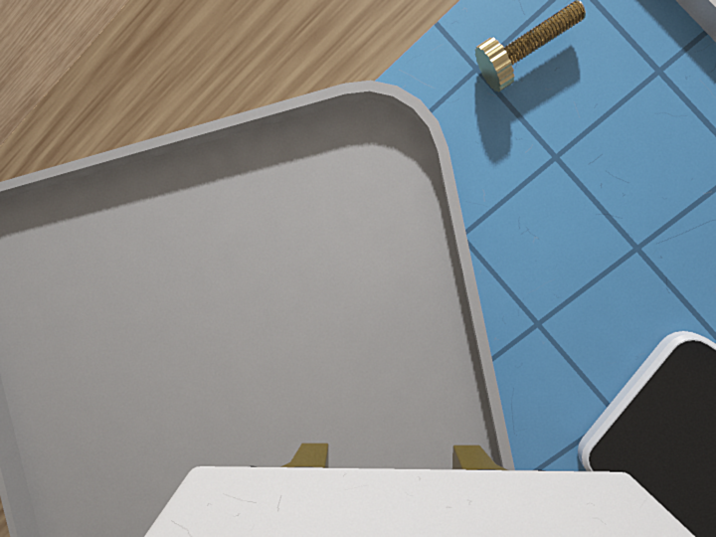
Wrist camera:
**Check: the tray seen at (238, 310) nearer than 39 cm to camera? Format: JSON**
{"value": true}

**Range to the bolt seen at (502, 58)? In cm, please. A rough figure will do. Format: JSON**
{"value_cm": 16}

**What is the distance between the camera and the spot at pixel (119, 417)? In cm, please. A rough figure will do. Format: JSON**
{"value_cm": 22}

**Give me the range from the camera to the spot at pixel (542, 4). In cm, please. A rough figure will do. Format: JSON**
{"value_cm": 17}

